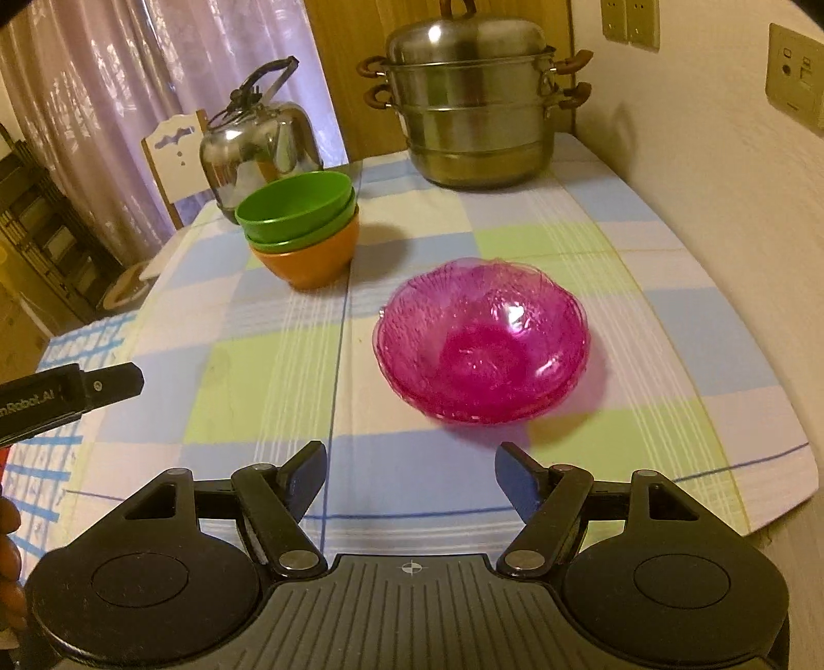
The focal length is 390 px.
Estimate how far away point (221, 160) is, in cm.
55.9
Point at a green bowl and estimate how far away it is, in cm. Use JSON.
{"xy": [278, 247], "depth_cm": 41.3}
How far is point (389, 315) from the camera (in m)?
0.351
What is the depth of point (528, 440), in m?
0.297
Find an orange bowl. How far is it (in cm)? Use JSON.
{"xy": [315, 266], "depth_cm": 44.7}
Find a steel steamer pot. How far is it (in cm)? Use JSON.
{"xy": [470, 87], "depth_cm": 43.8}
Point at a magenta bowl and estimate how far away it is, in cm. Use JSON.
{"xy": [476, 340], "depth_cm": 36.5}
